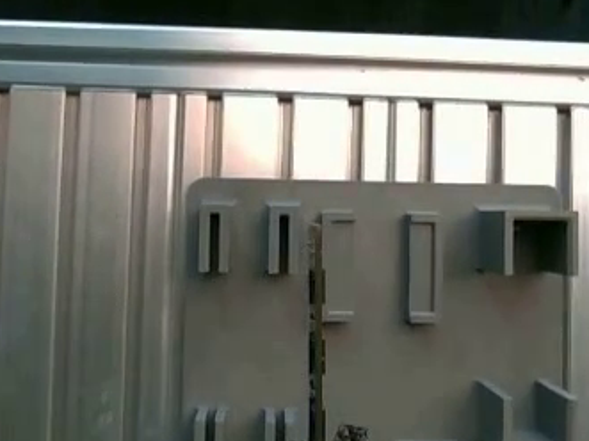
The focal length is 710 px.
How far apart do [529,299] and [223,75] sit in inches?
8.26

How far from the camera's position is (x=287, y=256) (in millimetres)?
375

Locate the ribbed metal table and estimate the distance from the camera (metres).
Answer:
(25,278), 0.385 metres

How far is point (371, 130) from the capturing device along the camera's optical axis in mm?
396

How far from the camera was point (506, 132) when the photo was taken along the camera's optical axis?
0.399 m

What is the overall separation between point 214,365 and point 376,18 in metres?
0.916

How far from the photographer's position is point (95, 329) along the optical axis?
1.270 ft

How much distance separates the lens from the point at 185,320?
0.385 meters

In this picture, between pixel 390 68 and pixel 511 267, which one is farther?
pixel 390 68

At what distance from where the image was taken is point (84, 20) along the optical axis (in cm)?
115.5

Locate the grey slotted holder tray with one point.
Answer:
(379, 365)

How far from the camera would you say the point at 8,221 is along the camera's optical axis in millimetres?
384

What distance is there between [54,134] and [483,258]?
0.245m

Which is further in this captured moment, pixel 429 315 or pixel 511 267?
pixel 429 315

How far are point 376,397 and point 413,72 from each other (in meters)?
0.181

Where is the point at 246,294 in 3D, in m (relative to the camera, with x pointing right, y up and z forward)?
(-0.026, -0.040, 0.386)

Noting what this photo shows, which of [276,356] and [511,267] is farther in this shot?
[276,356]

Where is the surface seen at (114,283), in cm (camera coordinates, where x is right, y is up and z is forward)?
(-9.9, -3.5, 38.7)

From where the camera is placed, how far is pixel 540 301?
1.297 feet
